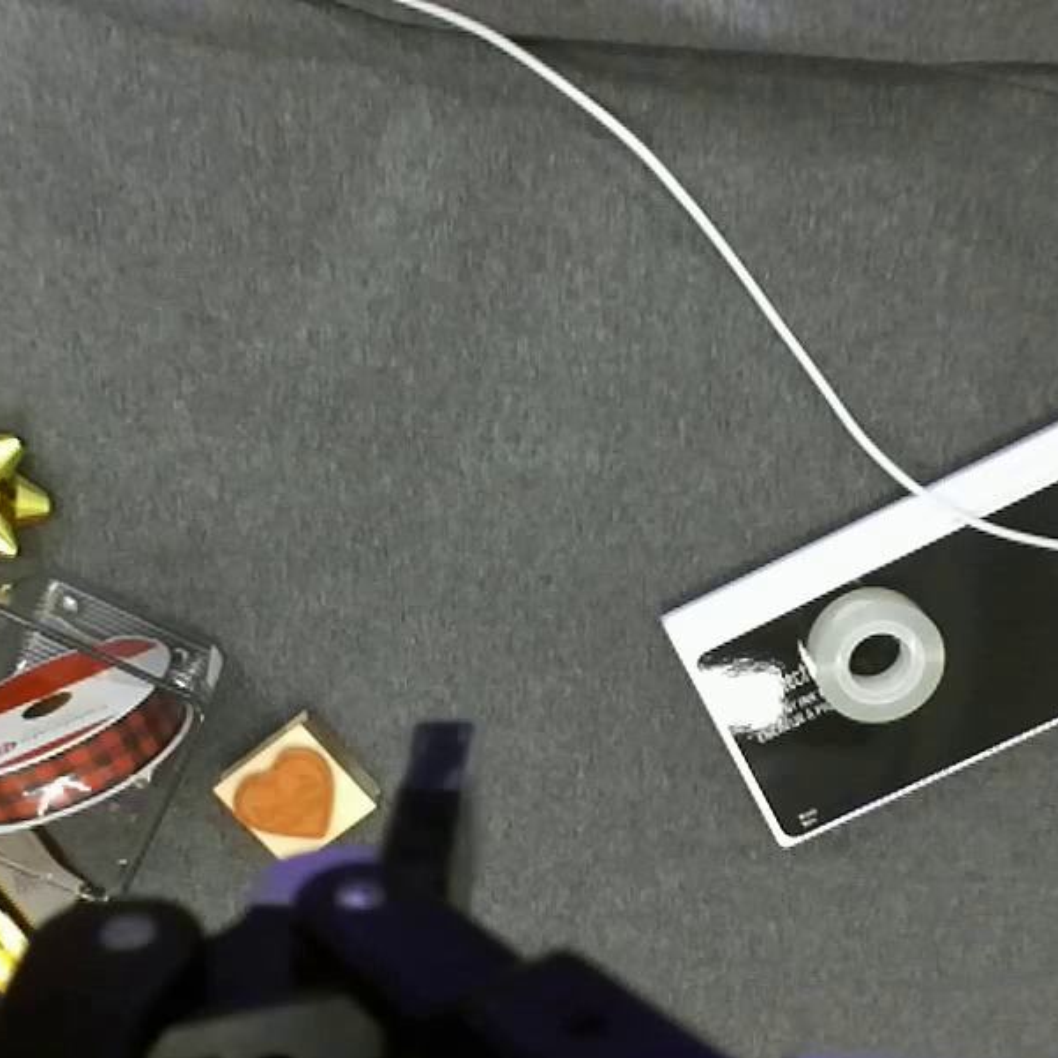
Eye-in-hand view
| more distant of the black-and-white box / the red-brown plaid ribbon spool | The black-and-white box. |
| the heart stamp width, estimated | 5 centimeters. |
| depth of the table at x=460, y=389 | 52 centimeters. |
